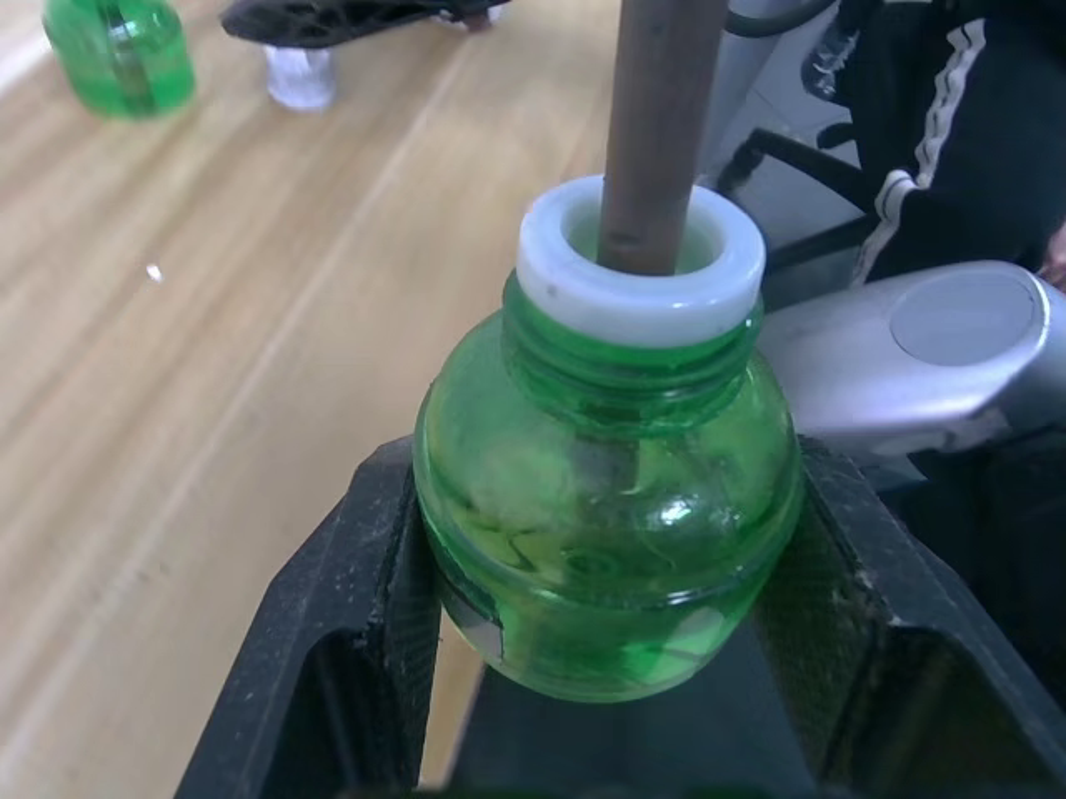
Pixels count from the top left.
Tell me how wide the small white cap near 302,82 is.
0.026 m
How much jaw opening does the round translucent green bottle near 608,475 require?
0.040 m
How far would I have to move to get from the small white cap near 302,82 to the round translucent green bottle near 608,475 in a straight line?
0.264 m
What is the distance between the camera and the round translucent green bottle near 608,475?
0.062 m
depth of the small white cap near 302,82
0.267 m
